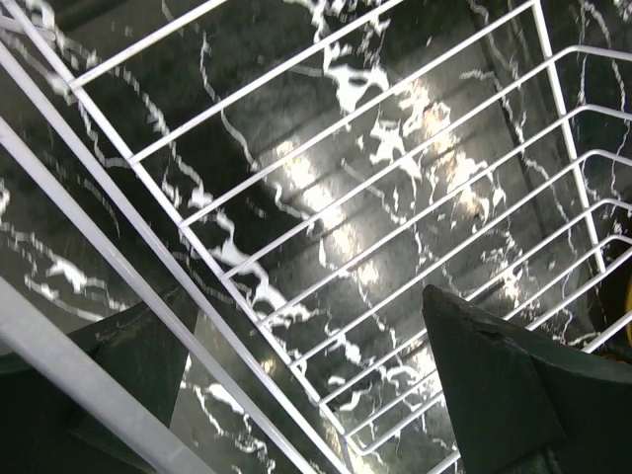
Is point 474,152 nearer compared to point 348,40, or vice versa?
point 348,40

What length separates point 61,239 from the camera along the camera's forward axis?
16.4cm

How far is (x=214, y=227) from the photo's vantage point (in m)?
0.183

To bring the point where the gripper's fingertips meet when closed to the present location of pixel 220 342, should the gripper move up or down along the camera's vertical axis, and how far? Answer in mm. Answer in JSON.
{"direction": "down", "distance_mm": 33}

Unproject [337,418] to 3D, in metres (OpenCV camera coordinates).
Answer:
(0.012, 0.110, 0.237)

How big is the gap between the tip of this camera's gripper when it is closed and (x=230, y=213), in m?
0.061

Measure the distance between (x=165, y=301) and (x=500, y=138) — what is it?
0.199 metres

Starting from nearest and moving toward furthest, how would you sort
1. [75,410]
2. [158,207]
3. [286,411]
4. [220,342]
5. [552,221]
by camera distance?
[75,410], [158,207], [220,342], [286,411], [552,221]

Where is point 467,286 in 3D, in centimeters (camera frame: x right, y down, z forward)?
(9.5, 2.9, 24.2)

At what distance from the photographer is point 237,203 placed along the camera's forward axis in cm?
18.3

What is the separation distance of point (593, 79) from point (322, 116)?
175mm

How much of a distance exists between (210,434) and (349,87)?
198mm

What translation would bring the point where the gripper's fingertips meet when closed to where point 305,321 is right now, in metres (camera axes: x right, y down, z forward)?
(-0.005, 0.025, 0.063)

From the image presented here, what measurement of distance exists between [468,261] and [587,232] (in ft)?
0.323

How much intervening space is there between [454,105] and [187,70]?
0.446 ft

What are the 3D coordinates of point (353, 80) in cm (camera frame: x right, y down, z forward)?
(1.7, -7.7, 18.5)

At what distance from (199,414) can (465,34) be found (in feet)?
0.802

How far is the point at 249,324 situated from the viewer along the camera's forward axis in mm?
202

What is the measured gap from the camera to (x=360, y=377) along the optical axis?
0.235 metres

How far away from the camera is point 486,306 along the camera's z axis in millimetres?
252

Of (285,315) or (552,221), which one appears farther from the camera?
(552,221)

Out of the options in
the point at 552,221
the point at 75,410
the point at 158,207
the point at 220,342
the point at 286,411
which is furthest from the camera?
the point at 552,221

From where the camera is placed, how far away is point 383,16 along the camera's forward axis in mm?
181

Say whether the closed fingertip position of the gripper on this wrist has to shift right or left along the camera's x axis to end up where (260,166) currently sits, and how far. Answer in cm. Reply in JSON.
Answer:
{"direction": "left", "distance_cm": 2.5}

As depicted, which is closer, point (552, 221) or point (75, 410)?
point (75, 410)

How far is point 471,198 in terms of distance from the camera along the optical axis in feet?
0.738

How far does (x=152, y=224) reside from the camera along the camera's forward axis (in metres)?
0.174
